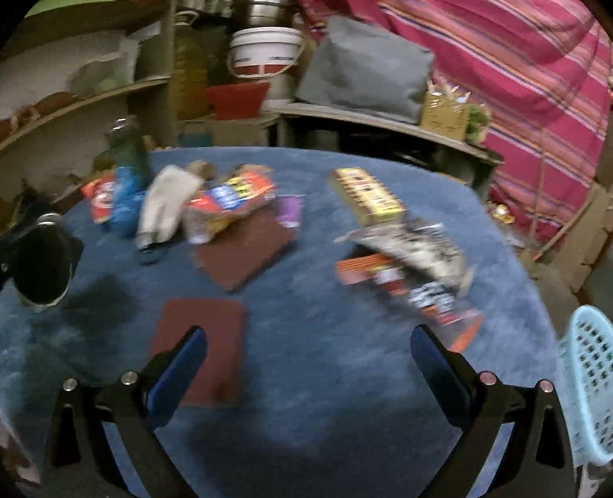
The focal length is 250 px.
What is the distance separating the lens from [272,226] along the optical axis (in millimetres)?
230

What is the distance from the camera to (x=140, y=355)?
0.449ft

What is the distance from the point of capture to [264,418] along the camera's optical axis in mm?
117

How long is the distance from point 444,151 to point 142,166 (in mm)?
920

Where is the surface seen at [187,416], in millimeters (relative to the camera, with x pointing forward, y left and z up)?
(109, 71, -100)

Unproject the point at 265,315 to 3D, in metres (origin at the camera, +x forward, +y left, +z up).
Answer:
(0.178, 0.031, -0.049)

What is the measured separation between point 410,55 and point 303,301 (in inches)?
32.47

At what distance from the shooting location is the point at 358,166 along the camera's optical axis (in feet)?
1.322

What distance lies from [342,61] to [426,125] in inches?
13.98

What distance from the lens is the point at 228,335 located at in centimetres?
15.2

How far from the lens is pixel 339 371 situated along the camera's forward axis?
14.4 centimetres

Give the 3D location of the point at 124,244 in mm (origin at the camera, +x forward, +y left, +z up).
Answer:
(232, 212, 7)

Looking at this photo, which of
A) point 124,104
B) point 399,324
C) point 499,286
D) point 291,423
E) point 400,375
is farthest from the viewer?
point 124,104

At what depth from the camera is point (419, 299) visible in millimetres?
161

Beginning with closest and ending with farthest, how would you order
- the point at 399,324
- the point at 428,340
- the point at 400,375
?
the point at 428,340 < the point at 400,375 < the point at 399,324

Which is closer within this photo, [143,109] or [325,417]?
[325,417]

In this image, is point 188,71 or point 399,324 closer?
point 399,324

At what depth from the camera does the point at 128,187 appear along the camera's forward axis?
0.852ft

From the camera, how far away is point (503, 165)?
89.6 centimetres

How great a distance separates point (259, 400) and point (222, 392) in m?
0.022

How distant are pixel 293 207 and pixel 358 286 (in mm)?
126

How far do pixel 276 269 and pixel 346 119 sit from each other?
63.2 centimetres

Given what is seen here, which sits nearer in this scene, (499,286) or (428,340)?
(428,340)
